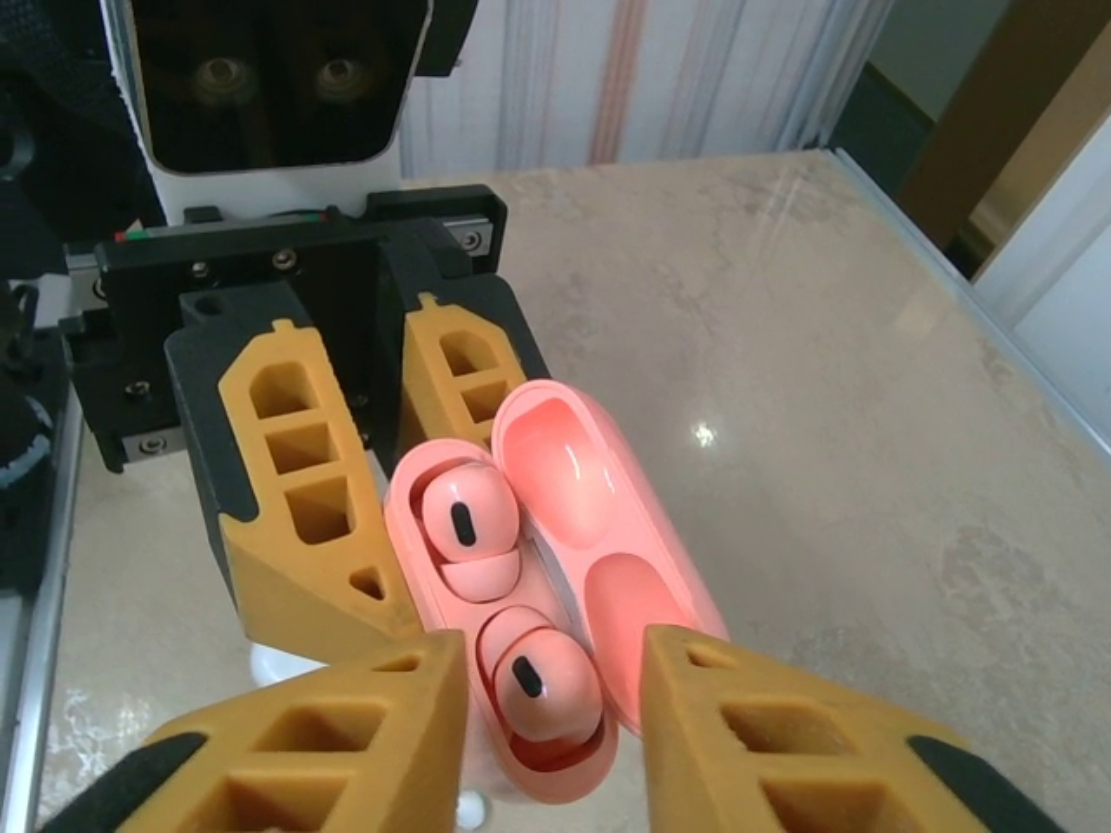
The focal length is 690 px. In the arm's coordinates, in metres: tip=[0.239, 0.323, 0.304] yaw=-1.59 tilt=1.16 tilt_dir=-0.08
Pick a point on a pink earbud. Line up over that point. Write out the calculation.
Pink earbud: pixel (545, 677)
Spot straight below the gripper: (551, 670)
Offset right in the image ≈ 0.000 m
Offset up in the image ≈ -0.001 m
Image right, in the arm's axes = (cos(yaw), sin(yaw)) = (cos(-1.59), sin(-1.59)) = (-0.019, -1.000)
Image up, in the arm's axes = (-sin(yaw), cos(yaw)) = (1.000, -0.019)
Move = offset right · image right + offset up · image up = 0.000 · (-0.019, -1.000) + (-0.001) · (1.000, -0.019) = (-0.001, 0.000) m
New position = tip + move = (0.239, 0.323) + (-0.001, 0.000) = (0.238, 0.323) m
Distance to move = √((-0.001)² + 0.000²) = 0.001 m
Lined up to begin with (within 0.02 m)? 0.001 < 0.02, so yes
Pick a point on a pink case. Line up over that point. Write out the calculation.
Pink case: pixel (608, 571)
Spot straight below the gripper: (551, 670)
Offset right in the image ≈ 0.009 m
Offset up in the image ≈ 0.014 m
Image right, in the arm's axes = (cos(yaw), sin(yaw)) = (cos(-1.59), sin(-1.59)) = (-0.019, -1.000)
Image up, in the arm's axes = (-sin(yaw), cos(yaw)) = (1.000, -0.019)
Move = offset right · image right + offset up · image up = 0.009 · (-0.019, -1.000) + 0.014 · (1.000, -0.019) = (0.014, -0.009) m
New position = tip + move = (0.239, 0.323) + (0.014, -0.009) = (0.253, 0.314) m
Distance to move = √(0.014² + (-0.009)²) = 0.017 m
Lined up to begin with (within 0.02 m)? 0.017 < 0.02, so yes
